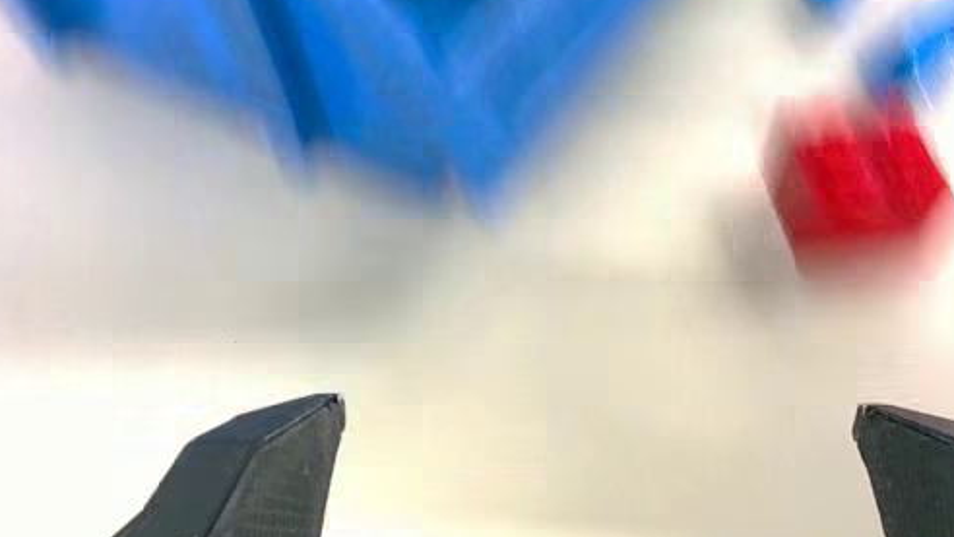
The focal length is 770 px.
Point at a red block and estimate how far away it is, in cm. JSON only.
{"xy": [854, 181], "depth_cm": 17.3}
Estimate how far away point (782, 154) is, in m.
0.187
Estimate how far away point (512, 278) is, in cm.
18.0
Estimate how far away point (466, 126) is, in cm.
15.3
